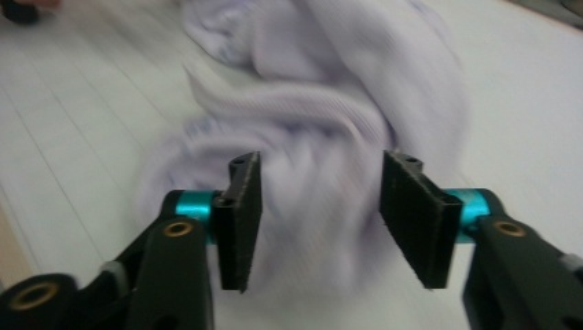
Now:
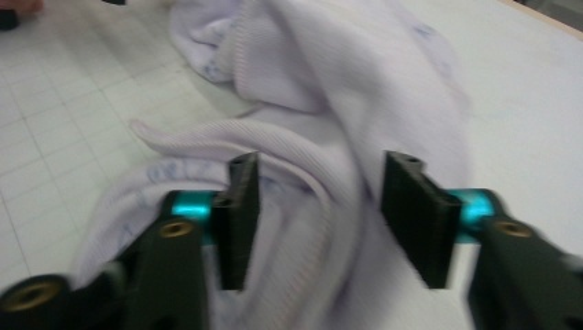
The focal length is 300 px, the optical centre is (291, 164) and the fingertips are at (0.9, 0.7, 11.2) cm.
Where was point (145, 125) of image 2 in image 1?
[170, 103]
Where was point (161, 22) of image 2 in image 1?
[173, 17]
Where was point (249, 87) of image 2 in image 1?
[267, 61]
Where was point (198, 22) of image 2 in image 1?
[212, 12]
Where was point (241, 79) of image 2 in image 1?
[260, 53]
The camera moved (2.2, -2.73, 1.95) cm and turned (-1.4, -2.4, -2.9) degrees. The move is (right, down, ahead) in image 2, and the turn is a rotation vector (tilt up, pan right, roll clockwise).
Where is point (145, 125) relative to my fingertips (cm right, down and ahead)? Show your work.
Match in image 1: (170, 103)
Lens distortion: small
Corrected for the turn = (170, 103) rotated by (1.4, 2.4, 2.9) degrees = (187, 91)
Disparity in x = 187 - 145 = 42 px
Pixels from centre = 187 - 291 = -104 px
Depth = (focal length * move right - pixels from centre * move ahead) / disparity = (300 * 2.2 - (-104) * 1.95) / 42 = (660 - (-202.8)) / 42 = 862.8 / 42 = 20.5 cm
Right of the camera = (x - centre x) * depth / focal length = (145 - 291) * 20.5 / 300 = -10.0 cm
Down from the camera = (y - centre y) * depth / focal length = (125 - 164) * 20.5 / 300 = -2.7 cm
From the fingertips = (right, down, depth) - fingertips = (-10.0, -2.7, 20.5) - (0.9, 0.7, 11.2) = (-10.9, -3.4, 9.3) cm
Between the fingers? no
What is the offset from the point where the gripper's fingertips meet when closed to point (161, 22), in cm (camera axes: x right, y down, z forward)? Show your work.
Match in image 1: (173, 17)
Lens distortion: small
Corrected for the turn = (173, 17) rotated by (1.4, 2.4, 2.9) degrees = (194, 5)
Disparity in x = 194 - 161 = 33 px
Pixels from centre = 194 - 291 = -97 px
Depth = (focal length * move right - pixels from centre * move ahead) / disparity = (300 * 2.2 - (-97) * 1.95) / 33 = (660 - (-189.15)) / 33 = 849.15 / 33 = 25.7 cm
Right of the camera = (x - centre x) * depth / focal length = (161 - 291) * 25.7 / 300 = -11.1 cm
Down from the camera = (y - centre y) * depth / focal length = (22 - 164) * 25.7 / 300 = -12.2 cm
From the fingertips = (right, down, depth) - fingertips = (-11.1, -12.2, 25.7) - (0.9, 0.7, 11.2) = (-12.0, -12.9, 14.5) cm
Between the fingers? no
